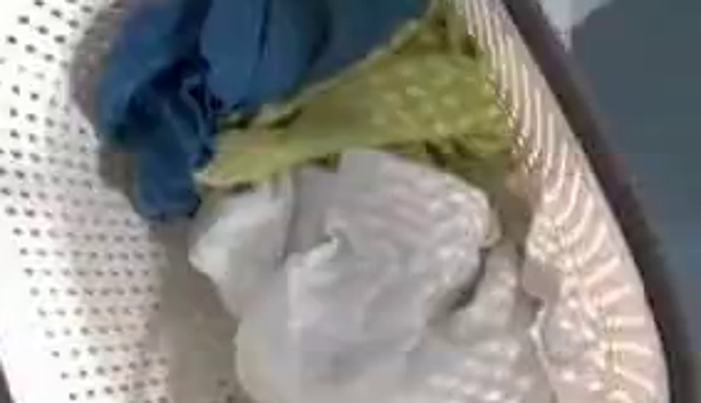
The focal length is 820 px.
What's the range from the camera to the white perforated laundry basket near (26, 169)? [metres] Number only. 0.442
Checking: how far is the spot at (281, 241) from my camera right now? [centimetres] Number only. 43.1
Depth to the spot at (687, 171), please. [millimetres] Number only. 467
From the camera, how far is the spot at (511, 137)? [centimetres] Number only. 40.2
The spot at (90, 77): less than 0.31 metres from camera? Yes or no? No
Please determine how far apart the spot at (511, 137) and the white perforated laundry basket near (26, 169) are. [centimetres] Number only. 25.8
